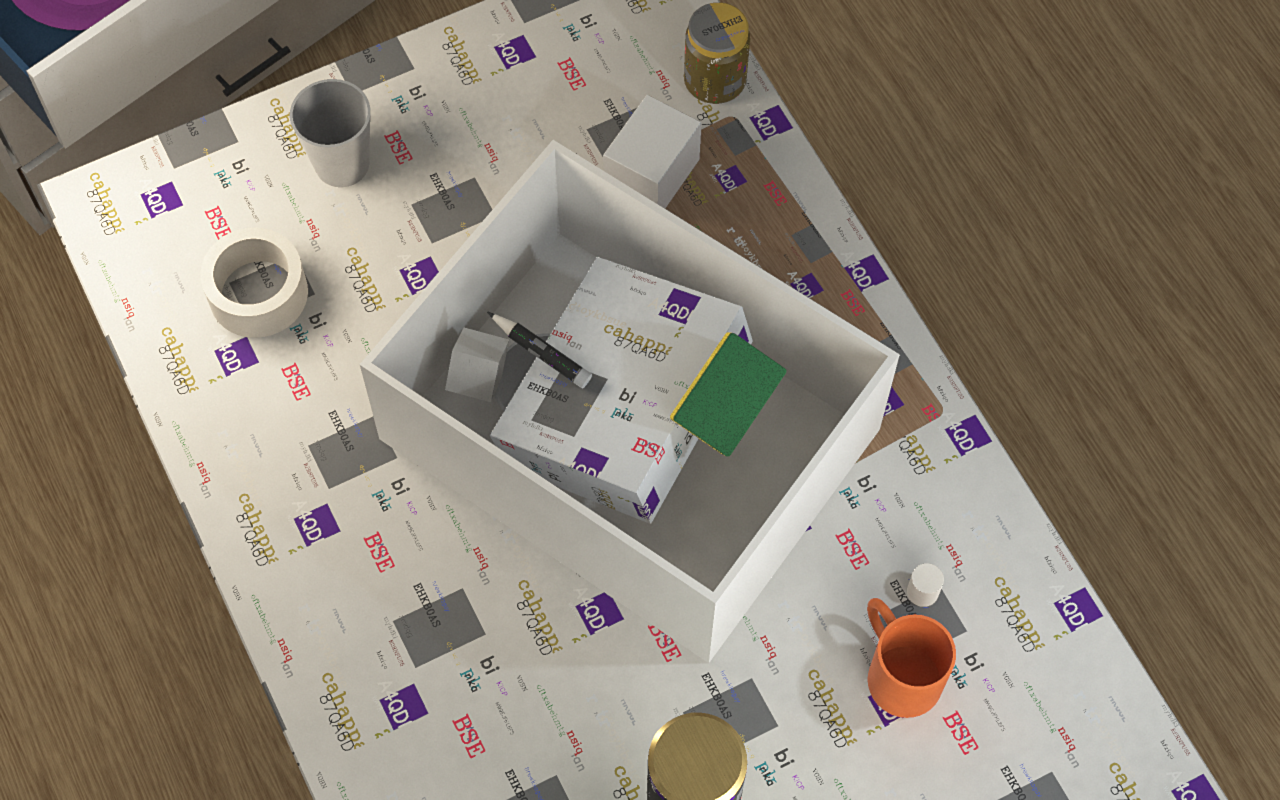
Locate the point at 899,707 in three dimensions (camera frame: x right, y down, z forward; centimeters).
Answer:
(24.1, 28.6, 193.7)

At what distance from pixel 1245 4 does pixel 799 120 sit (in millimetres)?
708

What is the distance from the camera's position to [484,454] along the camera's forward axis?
1906 millimetres

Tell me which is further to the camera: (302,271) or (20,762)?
(20,762)

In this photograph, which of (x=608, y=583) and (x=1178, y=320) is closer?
(x=608, y=583)

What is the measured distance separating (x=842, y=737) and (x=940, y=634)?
0.137 m

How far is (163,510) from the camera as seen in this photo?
2.777m

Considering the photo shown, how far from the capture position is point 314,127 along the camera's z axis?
2.185m

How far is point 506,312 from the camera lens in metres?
2.138

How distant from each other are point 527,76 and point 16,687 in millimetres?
1069

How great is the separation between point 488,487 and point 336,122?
0.468m

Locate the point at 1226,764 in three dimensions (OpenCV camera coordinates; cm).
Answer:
(74.2, 46.1, 263.8)

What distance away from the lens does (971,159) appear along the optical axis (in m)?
3.014

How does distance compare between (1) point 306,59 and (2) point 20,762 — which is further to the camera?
(1) point 306,59

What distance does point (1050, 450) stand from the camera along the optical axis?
2820 millimetres

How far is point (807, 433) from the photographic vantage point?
2.082 m

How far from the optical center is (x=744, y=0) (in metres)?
3.130
